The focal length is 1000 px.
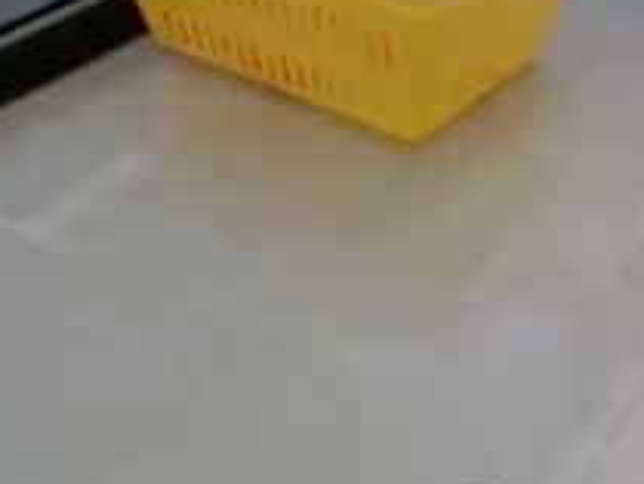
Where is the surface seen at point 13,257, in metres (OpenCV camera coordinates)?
(-0.093, 0.006, 0.345)

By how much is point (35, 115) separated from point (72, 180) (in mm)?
46

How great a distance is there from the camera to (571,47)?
442 mm

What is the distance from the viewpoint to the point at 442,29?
1.142 feet

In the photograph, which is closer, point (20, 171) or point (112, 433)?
point (112, 433)

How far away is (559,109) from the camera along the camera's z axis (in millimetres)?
402

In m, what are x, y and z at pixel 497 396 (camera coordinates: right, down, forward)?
(0.050, 0.043, 0.280)

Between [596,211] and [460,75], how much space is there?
0.073 m

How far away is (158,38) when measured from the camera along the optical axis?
0.436 meters

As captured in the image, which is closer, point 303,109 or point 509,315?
point 509,315

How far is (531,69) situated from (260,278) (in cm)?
16.9

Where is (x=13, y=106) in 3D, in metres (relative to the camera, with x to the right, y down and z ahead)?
(-0.110, -0.048, 0.416)

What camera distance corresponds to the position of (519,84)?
0.417 metres

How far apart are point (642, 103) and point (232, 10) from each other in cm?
16.2

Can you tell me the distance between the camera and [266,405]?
28.5 centimetres

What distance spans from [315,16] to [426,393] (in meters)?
0.148

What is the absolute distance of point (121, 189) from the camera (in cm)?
37.1

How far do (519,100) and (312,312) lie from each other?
14.7cm

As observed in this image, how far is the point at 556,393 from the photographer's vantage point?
0.279m

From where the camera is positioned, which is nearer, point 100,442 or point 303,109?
point 100,442

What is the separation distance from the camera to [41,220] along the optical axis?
0.359 meters
